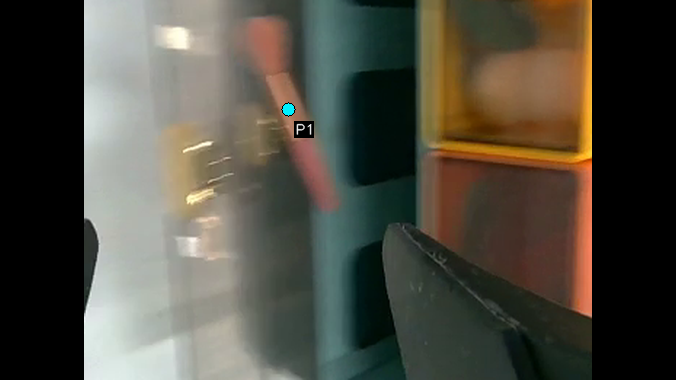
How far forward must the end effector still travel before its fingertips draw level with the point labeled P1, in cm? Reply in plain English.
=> About 13.4 centimeters.
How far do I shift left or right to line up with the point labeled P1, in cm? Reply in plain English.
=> I'd say 2.0 centimeters to the right.
